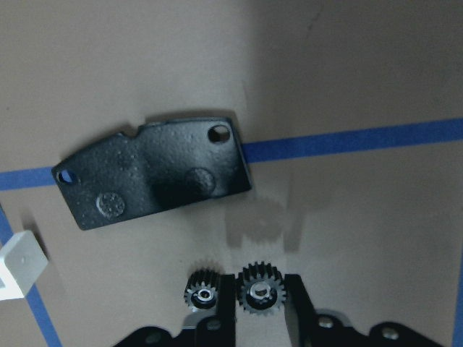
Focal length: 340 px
**Question:** how wide the small black toothed bearing gear located at (261,293) is? Reply in plain English.
**Answer:** Side to side, the width of the small black toothed bearing gear located at (261,293) is about 21mm.

